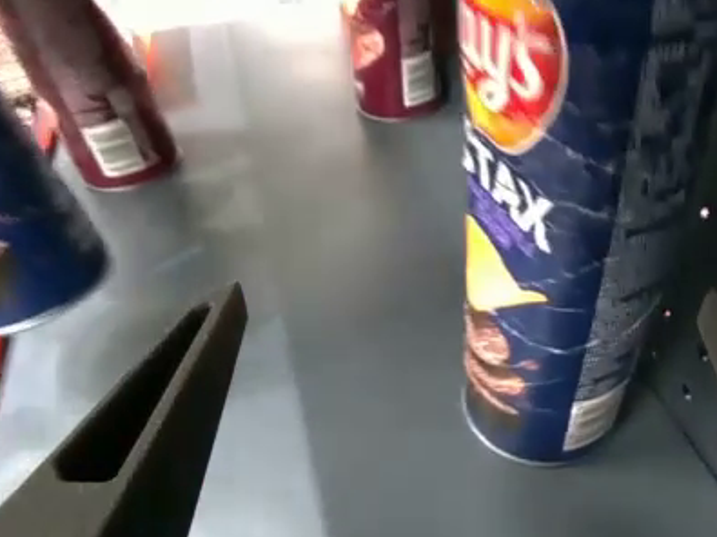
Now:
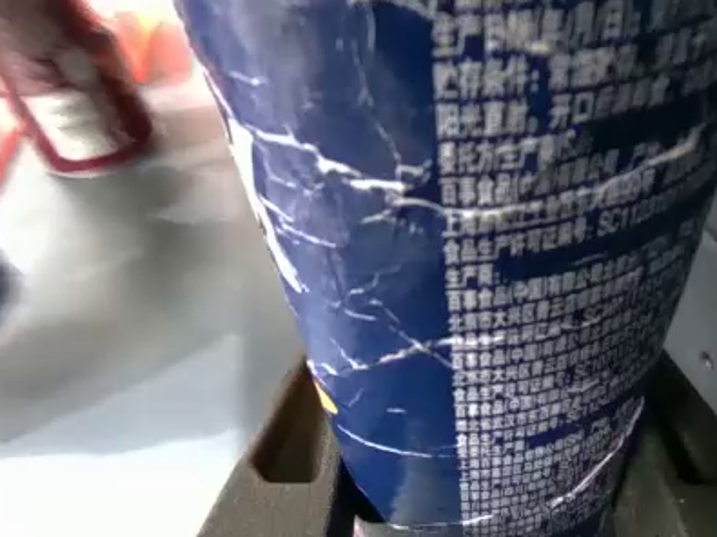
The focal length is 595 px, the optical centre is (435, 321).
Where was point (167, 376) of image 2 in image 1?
hidden
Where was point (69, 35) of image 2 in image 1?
[117, 77]
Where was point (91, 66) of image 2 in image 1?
[132, 100]
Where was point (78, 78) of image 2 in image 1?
[122, 111]
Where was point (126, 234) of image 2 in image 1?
[166, 237]
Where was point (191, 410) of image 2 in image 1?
[249, 366]
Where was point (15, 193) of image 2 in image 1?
hidden
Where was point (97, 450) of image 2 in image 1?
hidden
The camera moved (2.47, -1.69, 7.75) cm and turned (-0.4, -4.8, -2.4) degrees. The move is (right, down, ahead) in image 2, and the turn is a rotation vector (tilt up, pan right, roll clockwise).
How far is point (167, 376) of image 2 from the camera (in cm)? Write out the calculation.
Same point in image 1: hidden, so can't triangulate
Estimated depth ~ 23.8 cm
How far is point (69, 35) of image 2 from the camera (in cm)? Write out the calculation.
Same point in image 1: (117, 77)
Lens distortion: small
With the camera's turn undone = (117, 77) rotated by (0.4, 4.8, 2.4) degrees = (188, 70)
Disparity in x = 188 - 69 = 119 px
Pixels from centre = 188 - 435 = -247 px
Depth = (focal length * move right - pixels from centre * move ahead) / disparity = (595 * 2.47 - (-247) * 7.75) / 119 = (1469.65 - (-1914.25)) / 119 = 3383.9 / 119 = 28.4 cm
